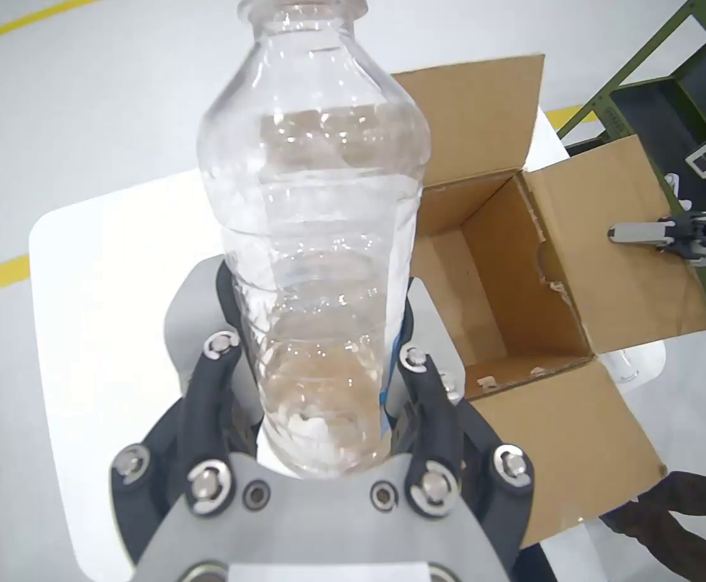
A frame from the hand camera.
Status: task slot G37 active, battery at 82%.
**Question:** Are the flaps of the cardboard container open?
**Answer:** Yes, its flaps are folded outward.

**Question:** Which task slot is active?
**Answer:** The active task slot is G37.

**Question:** Estimate the true distance between the point at (x=291, y=280) and the point at (x=352, y=366). Report lengths in mm. No need to be exact.
**Answer:** 33

**Question:** Estimate how far from the lens the bottle @ (x=316, y=227) is. Report lengths in mm. No need to be exact.
**Answer:** 72

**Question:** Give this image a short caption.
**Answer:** Gripper holding a clear bottle beside an open box

**Question:** If you stretched a string from the bottle @ (x=316, y=227) straight to the box @ (x=497, y=138), how long would it be in mm? No need to be exact.
**Answer:** 341

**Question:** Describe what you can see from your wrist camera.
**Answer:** A clear plastic bottle is held in a gripper with dark fingers, above a white table. An open cardboard box sits on the table to the right. Behind them is a pale floor with yellow lines, and some dark green shelving or framework is at the upper right.

